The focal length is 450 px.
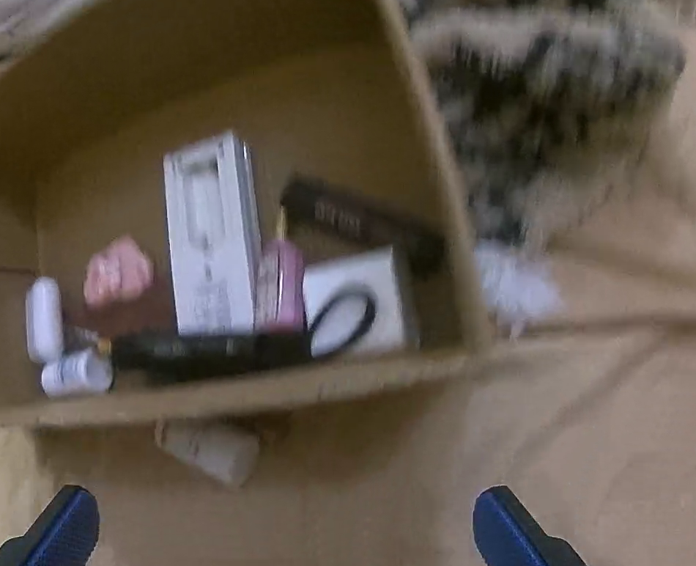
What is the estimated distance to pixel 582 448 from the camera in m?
0.16

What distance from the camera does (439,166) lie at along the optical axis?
0.11 m

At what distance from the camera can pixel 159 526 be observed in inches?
7.50

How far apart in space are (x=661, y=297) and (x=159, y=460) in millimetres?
260

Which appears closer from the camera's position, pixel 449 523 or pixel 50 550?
pixel 50 550

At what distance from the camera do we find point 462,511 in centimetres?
16.1

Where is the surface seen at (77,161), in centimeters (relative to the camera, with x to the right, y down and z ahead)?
(-18.6, -9.4, 27.1)

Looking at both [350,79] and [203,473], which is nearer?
[203,473]

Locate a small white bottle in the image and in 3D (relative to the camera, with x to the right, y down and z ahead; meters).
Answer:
[213, 452], at (-0.059, 0.074, 0.183)

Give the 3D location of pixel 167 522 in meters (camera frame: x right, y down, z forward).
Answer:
(-0.090, 0.119, 0.190)

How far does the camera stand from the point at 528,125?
7.77 inches

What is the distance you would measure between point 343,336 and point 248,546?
10.6cm

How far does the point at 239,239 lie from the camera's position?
20.9cm

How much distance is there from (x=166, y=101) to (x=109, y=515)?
0.823ft

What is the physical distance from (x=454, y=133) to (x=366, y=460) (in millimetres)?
149

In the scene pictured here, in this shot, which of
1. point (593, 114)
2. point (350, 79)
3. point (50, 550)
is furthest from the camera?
point (350, 79)

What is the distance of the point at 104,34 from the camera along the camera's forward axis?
0.18m

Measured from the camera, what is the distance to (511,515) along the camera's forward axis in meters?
0.09
